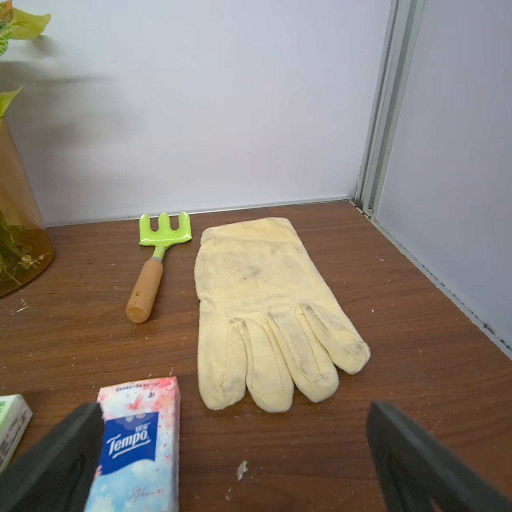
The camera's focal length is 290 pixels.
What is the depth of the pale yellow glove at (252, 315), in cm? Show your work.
Real size ≈ 13.8 cm
Edges: (199, 317), (343, 312)
Apparent size = √((343 − 199)² + (317 − 312)²) = 144 px
Depth = focal length × real size ÷ apparent size = 290 × 13.8 ÷ 144 = 27.8 cm
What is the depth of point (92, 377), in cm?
24.6
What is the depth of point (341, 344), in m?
0.235
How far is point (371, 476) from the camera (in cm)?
17.2
